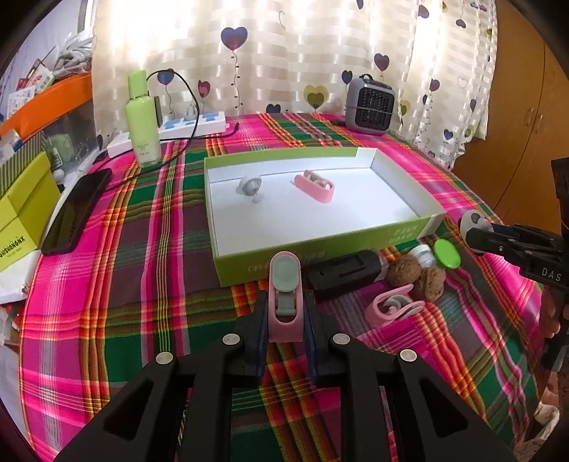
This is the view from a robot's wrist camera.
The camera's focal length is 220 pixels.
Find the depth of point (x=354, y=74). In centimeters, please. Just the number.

47.5

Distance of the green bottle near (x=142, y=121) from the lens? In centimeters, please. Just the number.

22.8

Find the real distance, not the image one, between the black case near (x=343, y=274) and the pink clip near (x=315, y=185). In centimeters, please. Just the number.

11.6

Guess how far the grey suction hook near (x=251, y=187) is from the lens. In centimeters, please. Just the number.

22.1

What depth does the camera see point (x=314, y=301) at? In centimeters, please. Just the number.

10.7

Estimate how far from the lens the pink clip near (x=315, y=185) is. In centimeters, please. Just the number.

23.0

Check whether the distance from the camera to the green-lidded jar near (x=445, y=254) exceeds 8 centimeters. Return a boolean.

true

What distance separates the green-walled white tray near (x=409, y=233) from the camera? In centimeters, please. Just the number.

19.1

